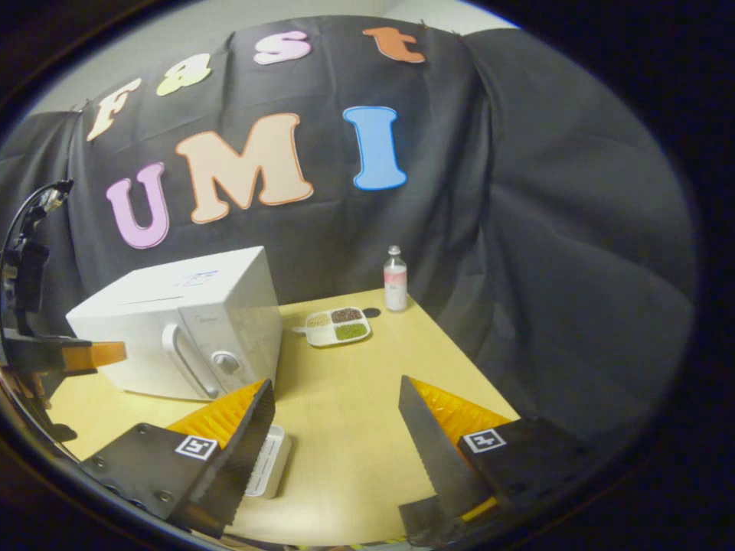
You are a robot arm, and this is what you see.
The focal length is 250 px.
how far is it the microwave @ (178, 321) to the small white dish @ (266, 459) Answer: 10.3 inches
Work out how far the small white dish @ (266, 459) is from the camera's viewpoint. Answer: 9.1 inches
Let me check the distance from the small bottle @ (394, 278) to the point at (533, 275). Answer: 17.2 inches
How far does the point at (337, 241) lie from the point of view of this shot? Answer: 27.2 inches
